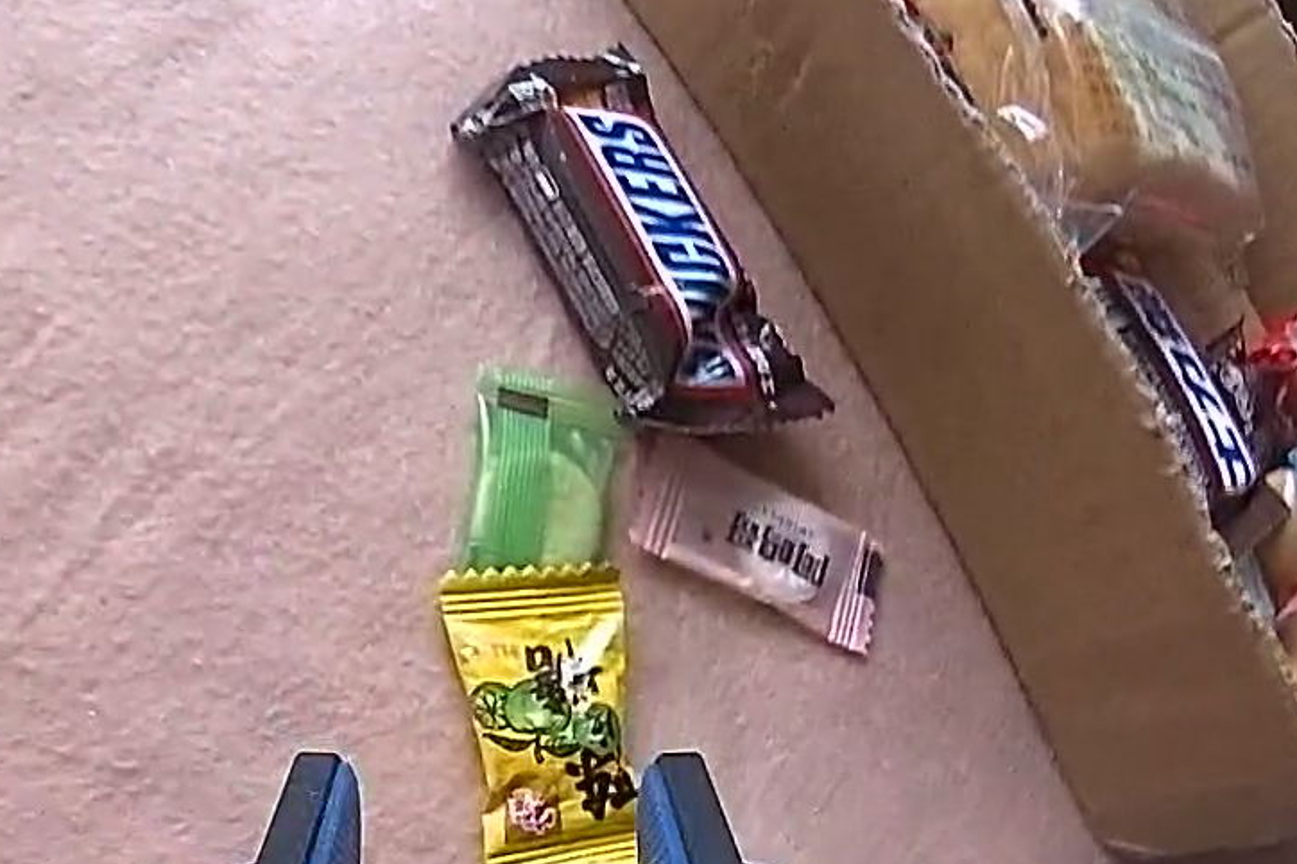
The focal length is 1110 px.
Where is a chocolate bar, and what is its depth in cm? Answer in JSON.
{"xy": [636, 251], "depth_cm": 17.5}
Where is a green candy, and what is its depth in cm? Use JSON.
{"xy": [536, 479], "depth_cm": 17.2}
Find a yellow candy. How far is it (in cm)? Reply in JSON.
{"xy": [541, 726], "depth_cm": 15.6}
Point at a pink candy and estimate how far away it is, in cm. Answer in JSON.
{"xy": [756, 545], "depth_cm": 18.4}
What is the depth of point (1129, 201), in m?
0.176
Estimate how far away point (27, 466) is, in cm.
15.0
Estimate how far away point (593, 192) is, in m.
0.177
